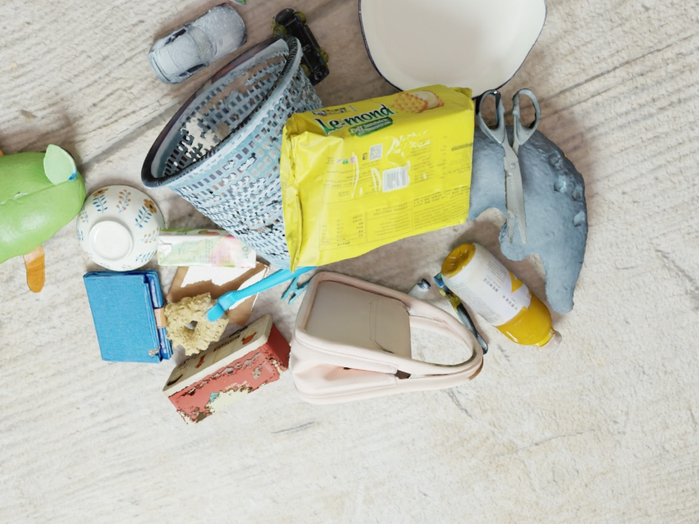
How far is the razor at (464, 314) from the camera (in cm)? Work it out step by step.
Edges: (435, 275), (487, 348)
Real size across the line of sight: about 12.0 cm
Size in pixels = sqrt((487 - 435)^2 + (348 - 275)^2) = 90 px
Focal length: about 750 px
Distance from the camera = focal length * real size / size in pixels = 750 * 12.0 / 90 = 100.0 cm
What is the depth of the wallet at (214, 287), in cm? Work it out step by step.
Edges: (166, 296), (256, 296)
Real size across the line of sight: about 12.1 cm
Size in pixels = 256 - 166 = 90 px
Distance from the camera = focal length * real size / size in pixels = 750 * 12.1 / 90 = 100.8 cm
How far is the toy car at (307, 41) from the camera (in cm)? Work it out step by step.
Edges: (278, 12), (327, 75)
Real size across the line of sight: about 9.3 cm
Size in pixels = sqrt((327 - 278)^2 + (75 - 12)^2) = 80 px
Distance from the camera = focal length * real size / size in pixels = 750 * 9.3 / 80 = 87.2 cm
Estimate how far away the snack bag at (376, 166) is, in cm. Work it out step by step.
Edges: (279, 176), (471, 176)
Real size across the line of sight: about 20.0 cm
Size in pixels = 471 - 279 = 192 px
Distance from the camera = focal length * real size / size in pixels = 750 * 20.0 / 192 = 78.1 cm
